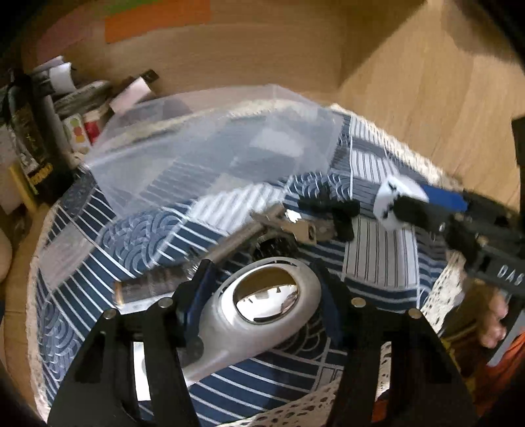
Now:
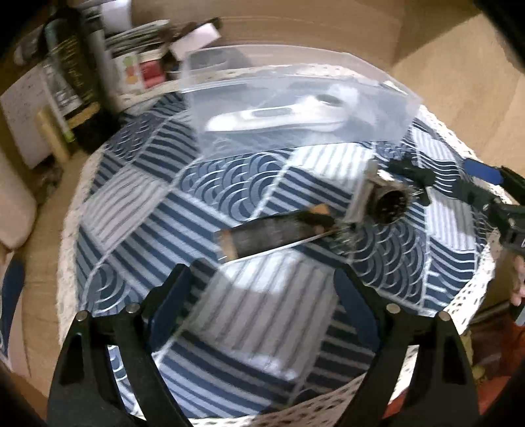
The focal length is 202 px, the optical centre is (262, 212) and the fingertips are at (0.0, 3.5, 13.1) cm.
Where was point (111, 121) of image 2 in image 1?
[64, 179]
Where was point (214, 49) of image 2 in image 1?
[143, 105]
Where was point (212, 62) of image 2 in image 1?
[144, 116]
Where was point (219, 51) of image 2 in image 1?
[148, 106]
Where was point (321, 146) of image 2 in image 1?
[223, 194]
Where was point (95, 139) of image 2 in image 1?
[50, 196]
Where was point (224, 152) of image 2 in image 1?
[133, 210]
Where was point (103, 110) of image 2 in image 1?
[55, 171]
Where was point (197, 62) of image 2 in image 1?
[129, 119]
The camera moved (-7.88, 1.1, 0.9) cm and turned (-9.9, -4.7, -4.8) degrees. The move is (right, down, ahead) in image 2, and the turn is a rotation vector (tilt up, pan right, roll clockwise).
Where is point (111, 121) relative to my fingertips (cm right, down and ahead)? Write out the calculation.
Match in image 1: (64, 179)
Lens distortion: too large to triangulate
Estimated depth ≈ 19.1 cm
Right of the camera ≈ -19.9 cm
Down from the camera ≈ -12.0 cm
Offset = (right, down, depth) - fingertips = (-19.9, -12.0, 19.1) - (0.0, 3.5, 13.1) = (-19.9, -15.5, 6.0) cm
Between the fingers? no
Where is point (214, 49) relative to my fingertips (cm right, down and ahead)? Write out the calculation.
Match in image 1: (143, 105)
Lens distortion: too large to triangulate
Estimated depth ≈ 19.0 cm
Right of the camera ≈ -6.1 cm
Down from the camera ≈ -20.8 cm
Offset = (right, down, depth) - fingertips = (-6.1, -20.8, 19.0) - (0.0, 3.5, 13.1) = (-6.1, -24.3, 5.9) cm
Between the fingers? no
